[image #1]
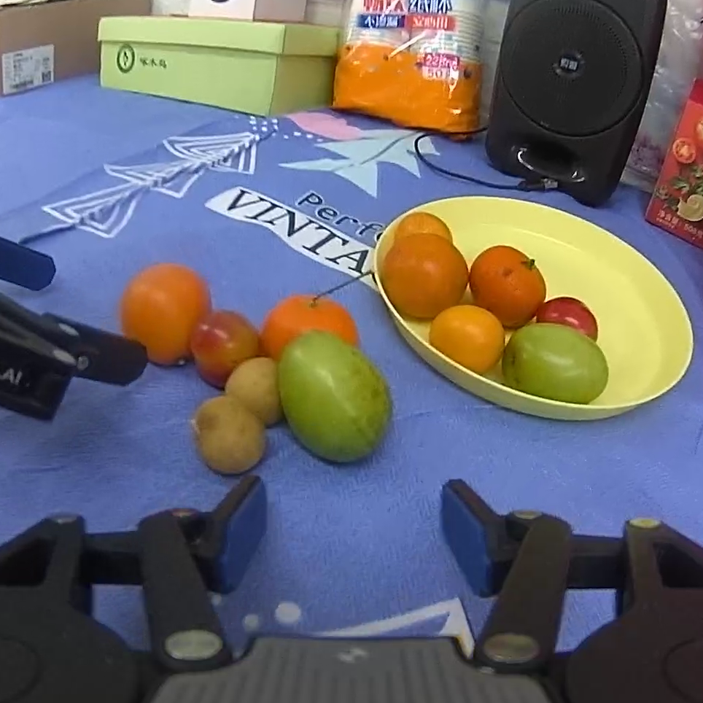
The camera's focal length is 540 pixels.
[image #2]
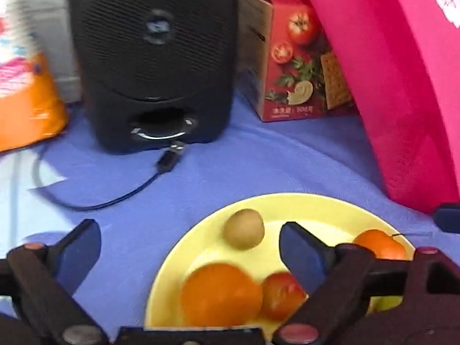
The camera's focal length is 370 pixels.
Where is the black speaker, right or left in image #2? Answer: left
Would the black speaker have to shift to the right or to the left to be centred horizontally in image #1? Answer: left
